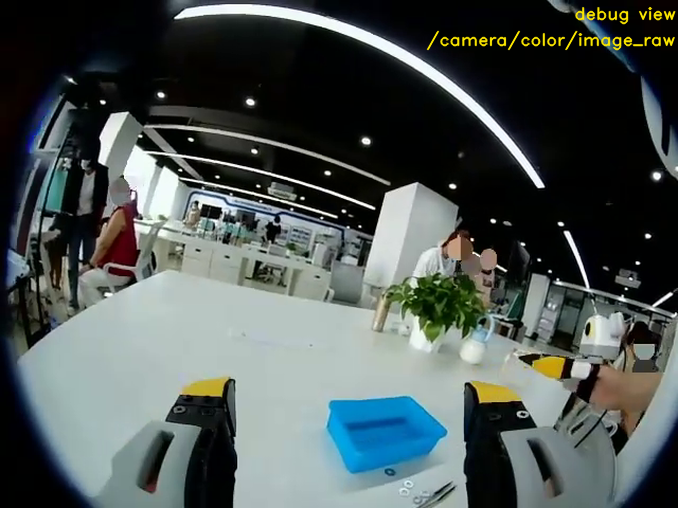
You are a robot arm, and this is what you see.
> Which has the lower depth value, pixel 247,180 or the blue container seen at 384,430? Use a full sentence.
The nearer to the camera, of pixel 247,180 and the blue container seen at 384,430, is the blue container seen at 384,430.
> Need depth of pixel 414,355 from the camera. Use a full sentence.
The estimated depth of pixel 414,355 from the camera is 76 cm.
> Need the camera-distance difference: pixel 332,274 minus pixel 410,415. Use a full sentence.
The depth gap between pixel 410,415 and the farther pixel 332,274 is 241 cm.
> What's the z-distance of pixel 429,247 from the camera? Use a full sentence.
Pixel 429,247 appears at a camera distance of 329 cm.
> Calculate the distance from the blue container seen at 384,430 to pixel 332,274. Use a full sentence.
The blue container seen at 384,430 and pixel 332,274 sit about 248 cm from each other.
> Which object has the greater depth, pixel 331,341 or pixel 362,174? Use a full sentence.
Of pixel 331,341 and pixel 362,174, the more remote from the camera is pixel 362,174.
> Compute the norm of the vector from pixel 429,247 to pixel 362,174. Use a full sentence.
The Euclidean distance from pixel 429,247 to pixel 362,174 measures 171 cm.
